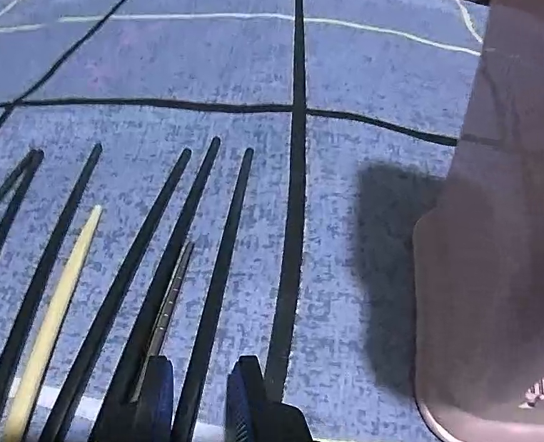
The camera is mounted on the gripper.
Along the viewing direction, how far away is the spot at (295, 385) (centimetres)? Digits only. 12.2
Let me know the depth of the spot at (497, 129). Use centimetres. Digits only. 10.3
Along the viewing direction, how far away is the spot at (500, 340) (centimetres)? Digits only. 9.2
Of the spot at (276, 300) and the spot at (361, 121), is the latter farther from the camera? Yes
